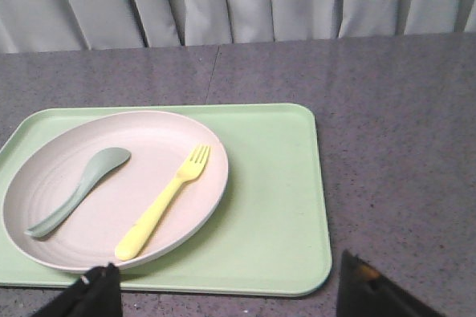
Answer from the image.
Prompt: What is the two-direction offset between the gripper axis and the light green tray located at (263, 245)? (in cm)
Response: The gripper should go 3.6cm right and 10.6cm down.

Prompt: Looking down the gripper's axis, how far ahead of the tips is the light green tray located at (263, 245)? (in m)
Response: About 0.216m along the axis.

